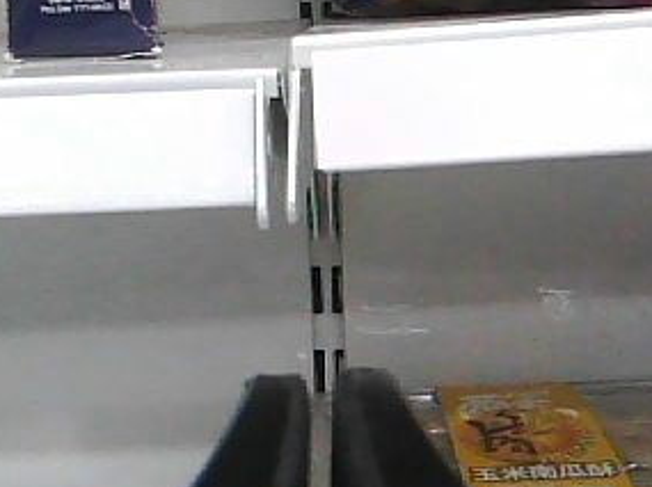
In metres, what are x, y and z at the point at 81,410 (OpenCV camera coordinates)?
(-0.142, 0.097, 0.664)

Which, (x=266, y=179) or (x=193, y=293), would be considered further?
(x=193, y=293)

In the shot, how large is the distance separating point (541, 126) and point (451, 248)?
15.19 inches

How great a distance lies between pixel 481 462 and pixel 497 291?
13.3 centimetres

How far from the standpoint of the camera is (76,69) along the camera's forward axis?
0.979 feet

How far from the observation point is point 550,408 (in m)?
0.591

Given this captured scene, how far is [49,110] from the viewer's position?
0.268 m

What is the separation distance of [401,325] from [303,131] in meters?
0.391

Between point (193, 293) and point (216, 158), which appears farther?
point (193, 293)

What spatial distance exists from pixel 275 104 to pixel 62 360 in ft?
1.380

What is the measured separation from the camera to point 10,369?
65.9cm

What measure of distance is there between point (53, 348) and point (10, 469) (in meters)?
0.080

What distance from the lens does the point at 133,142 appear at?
0.266 m

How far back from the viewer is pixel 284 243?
639 mm

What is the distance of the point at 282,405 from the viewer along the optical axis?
0.351ft

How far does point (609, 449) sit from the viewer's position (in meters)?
0.540

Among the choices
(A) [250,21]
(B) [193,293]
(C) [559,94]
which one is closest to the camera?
(C) [559,94]

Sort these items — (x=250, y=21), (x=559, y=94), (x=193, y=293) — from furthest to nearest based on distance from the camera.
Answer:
(x=193, y=293) → (x=250, y=21) → (x=559, y=94)

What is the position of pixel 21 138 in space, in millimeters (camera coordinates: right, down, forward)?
(-72, -25, 267)

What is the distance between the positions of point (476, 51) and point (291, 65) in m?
0.044

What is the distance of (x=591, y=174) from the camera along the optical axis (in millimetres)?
624

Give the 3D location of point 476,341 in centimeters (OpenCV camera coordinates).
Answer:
(8.6, 5.6, 64.7)
